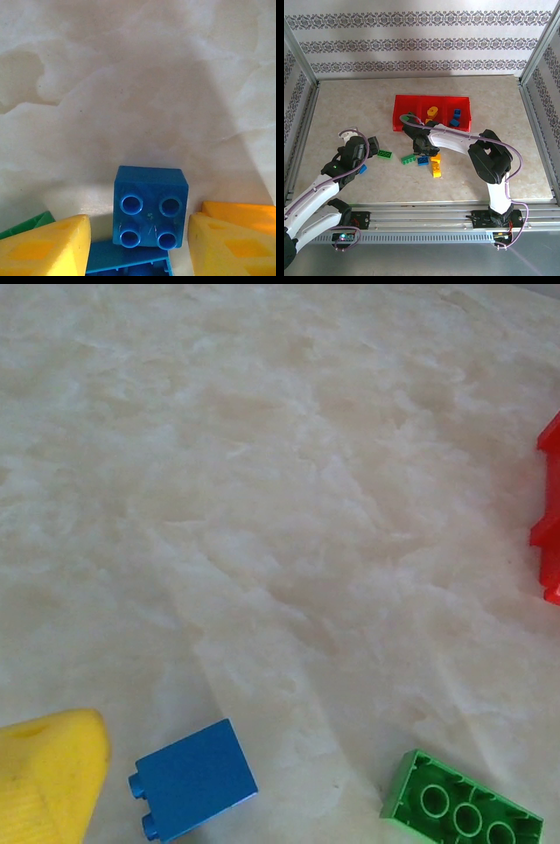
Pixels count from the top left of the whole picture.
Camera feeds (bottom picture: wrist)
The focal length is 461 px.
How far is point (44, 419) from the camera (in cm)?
28.2
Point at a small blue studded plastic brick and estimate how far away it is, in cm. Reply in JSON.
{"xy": [195, 783], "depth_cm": 17.6}
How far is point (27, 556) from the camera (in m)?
0.239
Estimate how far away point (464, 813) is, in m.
0.201
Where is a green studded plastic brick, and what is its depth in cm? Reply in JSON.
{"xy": [463, 815], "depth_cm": 20.1}
